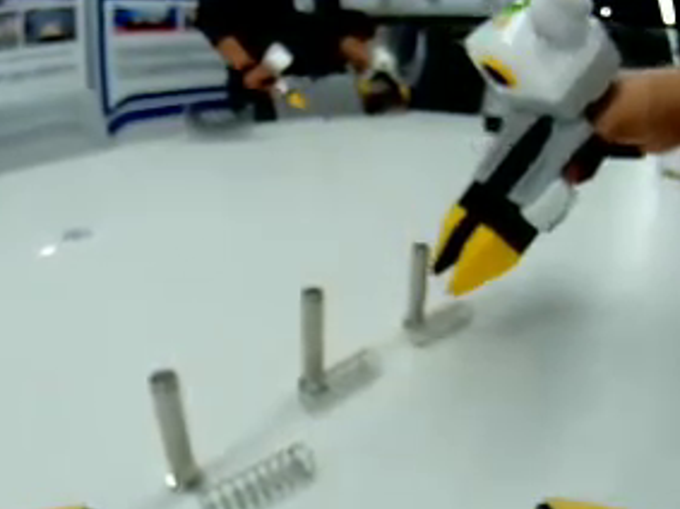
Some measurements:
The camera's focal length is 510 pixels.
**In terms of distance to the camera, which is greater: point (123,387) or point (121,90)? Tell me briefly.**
Point (121,90) lies farther out.

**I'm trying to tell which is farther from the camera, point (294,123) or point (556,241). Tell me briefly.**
Point (294,123), it's more distant.

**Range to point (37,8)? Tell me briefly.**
1719 mm.

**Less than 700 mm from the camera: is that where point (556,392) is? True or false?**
True

